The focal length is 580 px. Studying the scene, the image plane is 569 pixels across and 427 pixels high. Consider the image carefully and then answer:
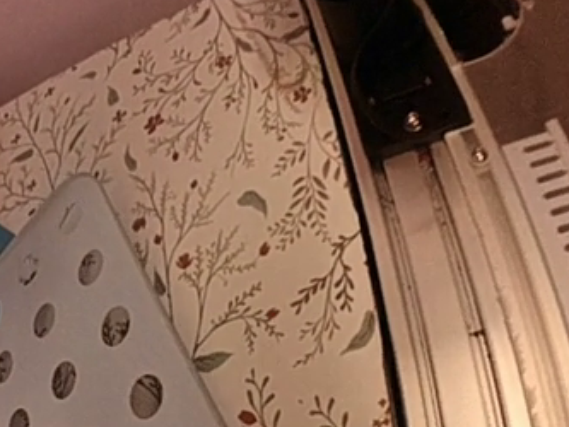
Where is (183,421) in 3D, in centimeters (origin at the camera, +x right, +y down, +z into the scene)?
(-3.9, 8.3, 22.0)

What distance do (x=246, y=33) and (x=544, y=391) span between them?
1.190 feet

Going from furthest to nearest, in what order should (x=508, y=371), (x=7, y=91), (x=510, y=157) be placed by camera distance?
(x=7, y=91) > (x=510, y=157) > (x=508, y=371)

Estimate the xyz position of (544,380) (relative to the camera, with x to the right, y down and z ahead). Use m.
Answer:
(0.126, 0.075, 0.252)

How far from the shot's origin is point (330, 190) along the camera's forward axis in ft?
1.18

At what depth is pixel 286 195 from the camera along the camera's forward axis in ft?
1.22

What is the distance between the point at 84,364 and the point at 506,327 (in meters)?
0.21

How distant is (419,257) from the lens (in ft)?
1.03

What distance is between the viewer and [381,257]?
1.059 feet

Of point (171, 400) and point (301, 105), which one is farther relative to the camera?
point (301, 105)

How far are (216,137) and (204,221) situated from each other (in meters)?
0.07

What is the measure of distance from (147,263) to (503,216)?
0.23 metres

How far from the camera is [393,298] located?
0.31m

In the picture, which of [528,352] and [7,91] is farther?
[7,91]

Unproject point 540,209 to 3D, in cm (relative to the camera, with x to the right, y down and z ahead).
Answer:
(14.0, -0.4, 29.8)

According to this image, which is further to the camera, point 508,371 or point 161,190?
point 161,190

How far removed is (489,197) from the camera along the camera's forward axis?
12.35 inches

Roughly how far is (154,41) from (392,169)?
294mm

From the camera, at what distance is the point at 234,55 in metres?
0.47

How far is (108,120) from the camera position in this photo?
49.3cm

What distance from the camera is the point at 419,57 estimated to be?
380mm

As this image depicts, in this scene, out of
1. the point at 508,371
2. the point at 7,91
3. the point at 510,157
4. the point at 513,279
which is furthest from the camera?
the point at 7,91

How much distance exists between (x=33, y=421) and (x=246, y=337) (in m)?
0.13
